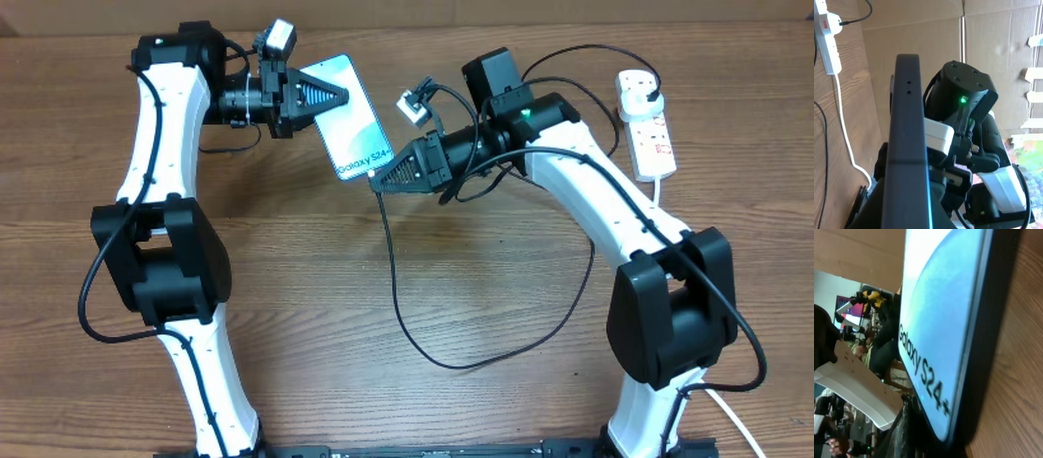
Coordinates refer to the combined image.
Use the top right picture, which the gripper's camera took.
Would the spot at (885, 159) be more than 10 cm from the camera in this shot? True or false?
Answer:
true
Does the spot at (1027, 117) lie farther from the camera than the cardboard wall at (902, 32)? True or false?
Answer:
true
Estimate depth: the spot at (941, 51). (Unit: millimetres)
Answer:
942 mm
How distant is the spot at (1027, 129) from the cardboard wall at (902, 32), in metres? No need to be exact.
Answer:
0.77 m
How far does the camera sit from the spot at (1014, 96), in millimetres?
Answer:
1036 mm
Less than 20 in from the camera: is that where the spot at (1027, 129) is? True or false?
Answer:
false
